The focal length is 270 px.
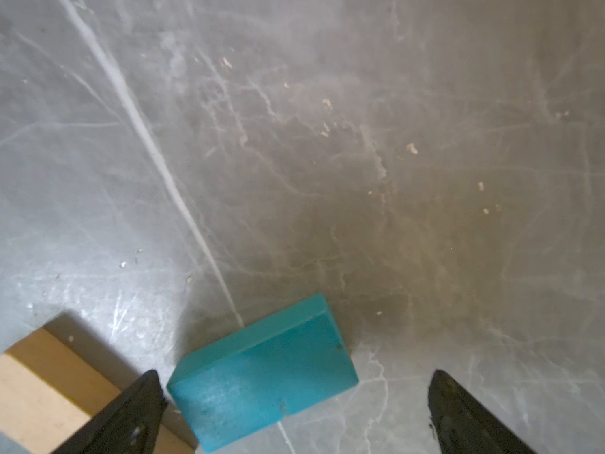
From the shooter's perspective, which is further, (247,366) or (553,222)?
(553,222)

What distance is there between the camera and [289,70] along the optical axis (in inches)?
3.56

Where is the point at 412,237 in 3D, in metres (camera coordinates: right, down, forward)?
(0.041, 0.004, 0.105)

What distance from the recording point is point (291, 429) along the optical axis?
0.114m

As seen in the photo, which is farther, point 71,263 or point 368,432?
point 368,432

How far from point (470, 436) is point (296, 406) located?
50mm

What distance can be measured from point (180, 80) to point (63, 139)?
0.043m

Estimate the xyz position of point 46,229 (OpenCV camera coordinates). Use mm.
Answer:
(-90, 1, 89)

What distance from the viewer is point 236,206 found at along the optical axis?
0.096 m

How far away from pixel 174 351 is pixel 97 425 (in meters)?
0.037

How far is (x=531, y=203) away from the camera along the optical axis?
10.8 centimetres

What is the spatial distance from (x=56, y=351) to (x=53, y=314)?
13 millimetres

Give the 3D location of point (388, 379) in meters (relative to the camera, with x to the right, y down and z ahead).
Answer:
(0.035, 0.058, 0.115)

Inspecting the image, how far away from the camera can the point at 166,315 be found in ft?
0.326

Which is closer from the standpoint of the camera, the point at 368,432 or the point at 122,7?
the point at 122,7

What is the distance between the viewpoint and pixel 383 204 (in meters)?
0.102

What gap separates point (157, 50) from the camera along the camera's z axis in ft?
0.277

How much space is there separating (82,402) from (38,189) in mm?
70

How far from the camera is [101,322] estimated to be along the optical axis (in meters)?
0.097

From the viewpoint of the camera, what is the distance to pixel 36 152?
8.5 cm

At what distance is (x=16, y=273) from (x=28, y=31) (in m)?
0.075
